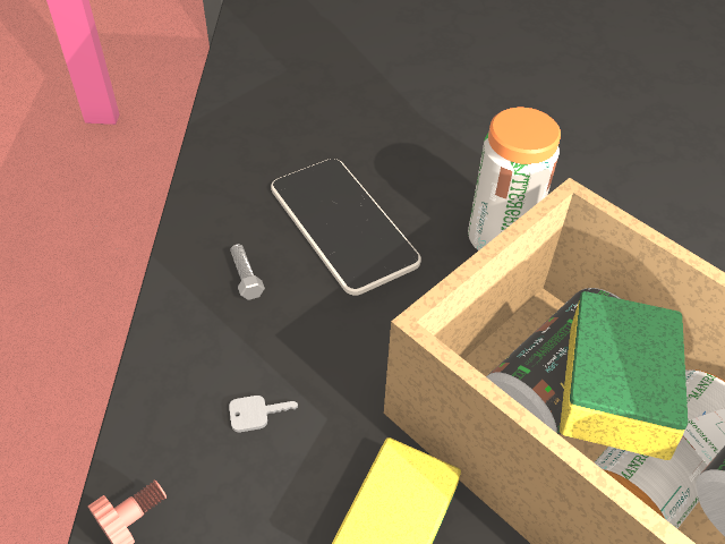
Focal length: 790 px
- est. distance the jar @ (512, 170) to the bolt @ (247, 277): 24.0cm.
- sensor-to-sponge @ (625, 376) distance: 50.3cm.
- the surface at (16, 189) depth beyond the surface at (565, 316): 144.7cm.
